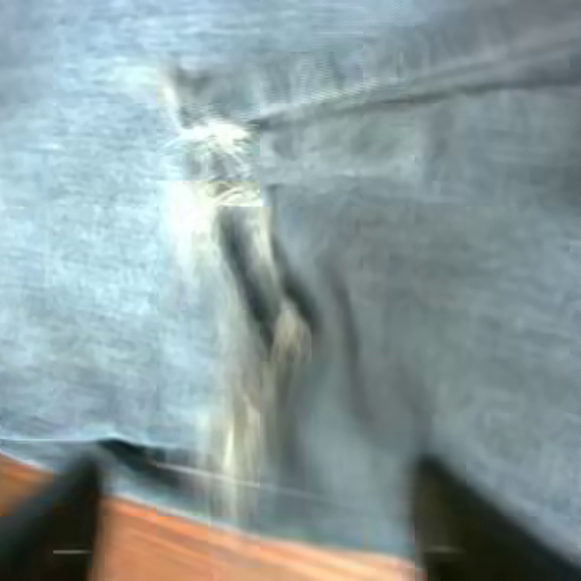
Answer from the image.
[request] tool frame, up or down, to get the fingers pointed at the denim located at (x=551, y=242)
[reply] up
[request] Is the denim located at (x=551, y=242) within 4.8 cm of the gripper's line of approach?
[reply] no
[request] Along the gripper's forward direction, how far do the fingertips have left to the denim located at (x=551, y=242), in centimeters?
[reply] 6.6
